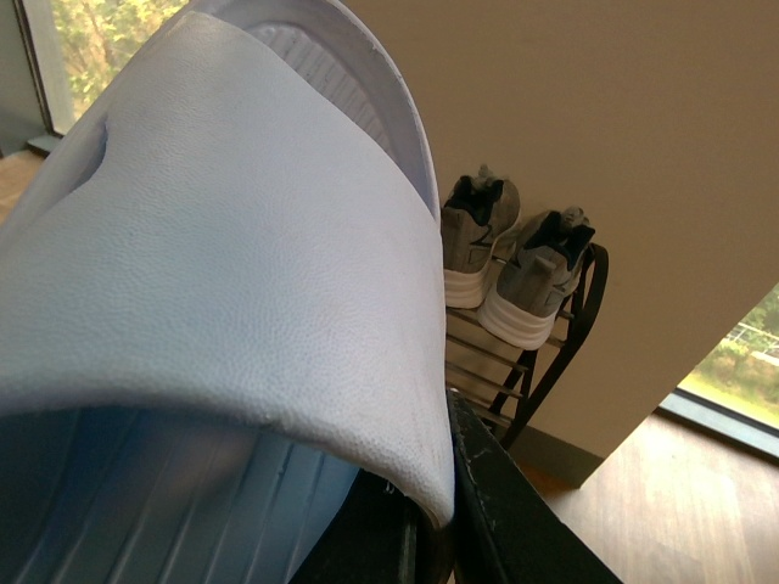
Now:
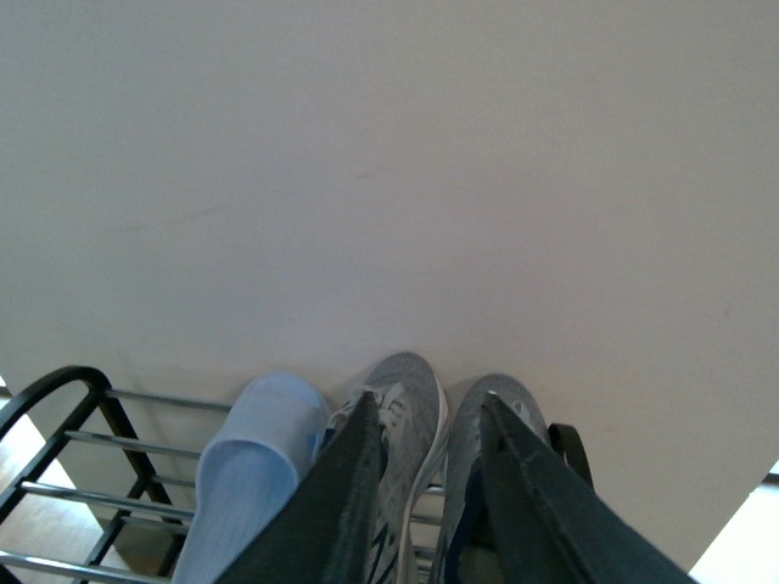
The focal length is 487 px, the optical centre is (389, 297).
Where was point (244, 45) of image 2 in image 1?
out of view
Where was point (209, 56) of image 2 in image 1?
out of view
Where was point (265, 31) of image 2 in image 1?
out of view
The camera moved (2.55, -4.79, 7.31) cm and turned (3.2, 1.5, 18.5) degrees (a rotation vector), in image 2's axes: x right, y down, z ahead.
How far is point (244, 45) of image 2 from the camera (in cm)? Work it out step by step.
Same point in image 1: out of view, so can't triangulate
Estimated depth ≈ 32.9 cm
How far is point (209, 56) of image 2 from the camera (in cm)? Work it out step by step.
Same point in image 1: out of view, so can't triangulate
Estimated depth ≈ 33.7 cm
